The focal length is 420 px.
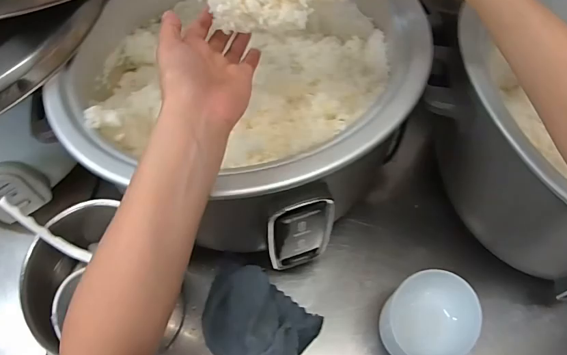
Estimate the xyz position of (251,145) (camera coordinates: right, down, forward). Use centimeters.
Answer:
(-2.8, -2.8, 37.2)

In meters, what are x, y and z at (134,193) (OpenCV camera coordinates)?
(-0.101, 0.010, 0.273)

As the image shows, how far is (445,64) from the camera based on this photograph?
448 mm

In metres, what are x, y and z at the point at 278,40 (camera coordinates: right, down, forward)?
(-0.008, -0.179, 0.531)

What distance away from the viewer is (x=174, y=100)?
27.5 cm

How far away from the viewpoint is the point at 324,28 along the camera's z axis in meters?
0.558

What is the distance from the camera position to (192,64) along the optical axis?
292 millimetres

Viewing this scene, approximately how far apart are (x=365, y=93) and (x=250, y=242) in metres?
0.232

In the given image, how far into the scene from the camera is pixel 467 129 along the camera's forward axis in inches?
17.56

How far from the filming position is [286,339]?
47.3 cm

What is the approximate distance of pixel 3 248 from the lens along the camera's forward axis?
574 mm

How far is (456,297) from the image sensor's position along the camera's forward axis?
42.5 centimetres

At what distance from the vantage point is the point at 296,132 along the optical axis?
37.3 centimetres
